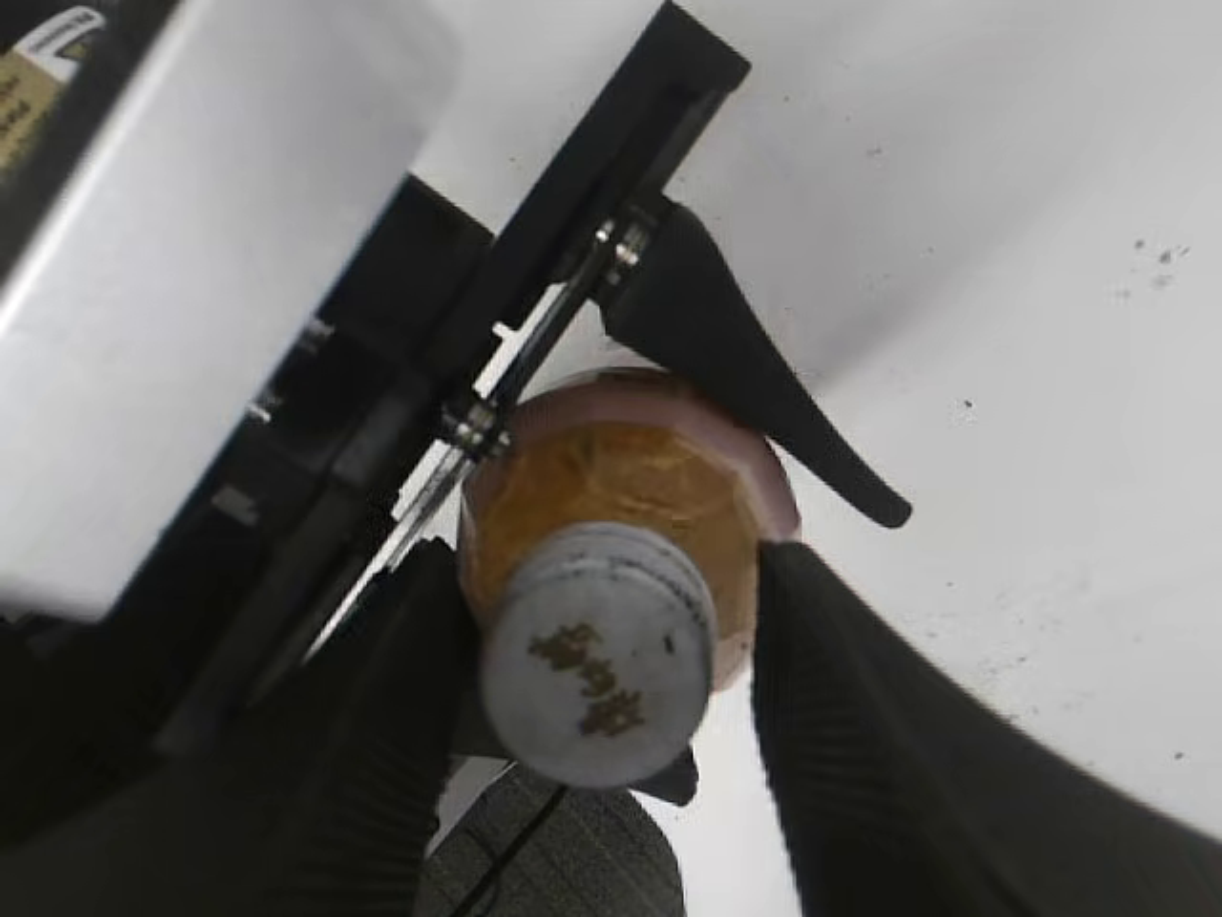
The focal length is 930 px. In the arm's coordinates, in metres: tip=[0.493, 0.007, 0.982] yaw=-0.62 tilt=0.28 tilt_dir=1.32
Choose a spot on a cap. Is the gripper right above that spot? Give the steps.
Cap: pixel (596, 656)
Where the gripper would land: (607, 620)
Error right in the image ≈ 0.000 m
Error up in the image ≈ -0.001 m
Image right, in the arm's axes = (cos(yaw), sin(yaw)) = (cos(-0.62), sin(-0.62)) = (0.814, -0.581)
Image up, in the arm's axes = (-sin(yaw), cos(yaw)) = (0.581, 0.814)
Move = error right × image right + error up × image up = 0.000 × (0.814, -0.581) + (-0.001) × (0.581, 0.814) = (-0.001, -0.001) m
Goal = tip + move = (0.493, 0.007) + (-0.001, -0.001) = (0.492, 0.006) m
Length of the move = √((-0.001)² + (-0.001)²) = 0.001 m
Lined up (within 0.02 m)? 0.001 < 0.02, so yes
